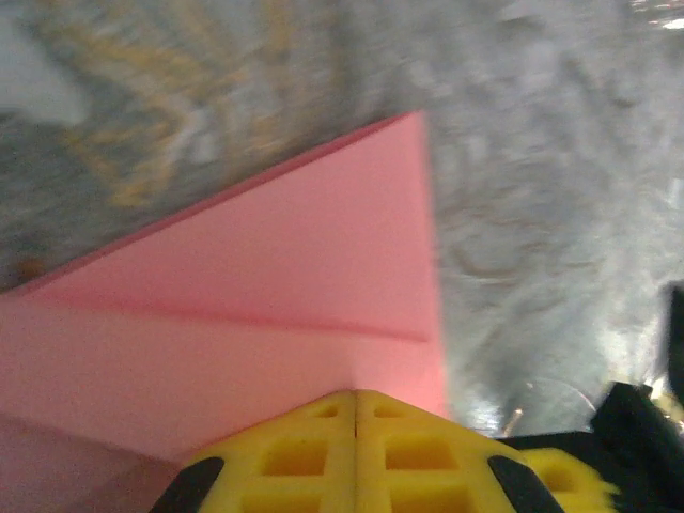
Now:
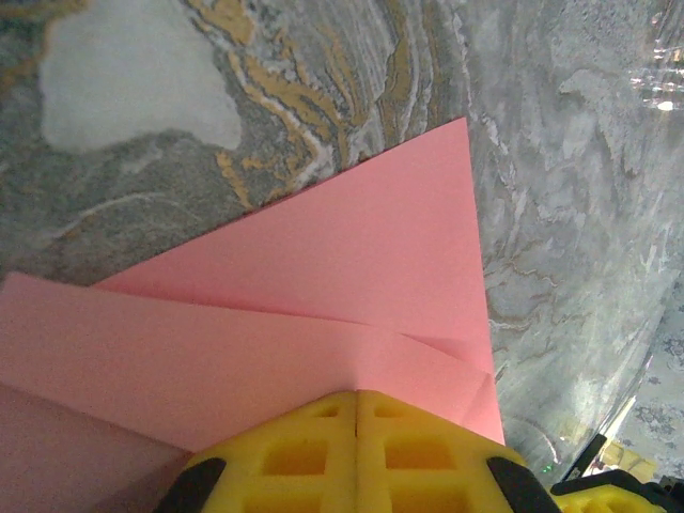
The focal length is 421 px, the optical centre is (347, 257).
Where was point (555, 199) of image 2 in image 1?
[524, 139]
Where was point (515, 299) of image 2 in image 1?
[496, 252]
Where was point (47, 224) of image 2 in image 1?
out of view
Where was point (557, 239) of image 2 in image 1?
[538, 183]
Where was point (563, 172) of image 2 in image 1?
[529, 109]
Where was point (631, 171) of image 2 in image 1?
[621, 100]
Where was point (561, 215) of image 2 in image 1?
[537, 156]
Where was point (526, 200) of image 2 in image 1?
[483, 143]
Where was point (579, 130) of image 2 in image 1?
[541, 60]
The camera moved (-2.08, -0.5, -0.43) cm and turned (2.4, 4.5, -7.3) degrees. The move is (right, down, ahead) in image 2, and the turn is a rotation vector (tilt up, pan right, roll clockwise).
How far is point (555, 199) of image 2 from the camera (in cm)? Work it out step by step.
Same point in image 1: (524, 139)
Lens distortion: small
Corrected for the turn = (524, 139) rotated by (-2.4, -4.5, 7.3) degrees = (497, 181)
Shift in x = 497 − 555 = -58 px
Pixels from centre = 497 − 347 = 150 px
Depth = (focal length × move right − pixels from centre × move ahead) / shift = (421 × (-2.08) − 150 × (-0.43)) / (-58) = (-875.68 − (-64.5)) / (-58) = -811.18 / (-58) = 14.0 cm
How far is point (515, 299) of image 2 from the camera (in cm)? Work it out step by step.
Same point in image 1: (496, 252)
Lens distortion: small
Corrected for the turn = (496, 252) rotated by (-2.4, -4.5, 7.3) degrees = (458, 286)
Shift in x = 458 − 515 = -57 px
Pixels from centre = 458 − 347 = 111 px
Depth = (focal length × move right − pixels from centre × move ahead) / shift = (421 × (-2.08) − 111 × (-0.43)) / (-57) = (-875.68 − (-47.73)) / (-57) = -827.95 / (-57) = 14.5 cm
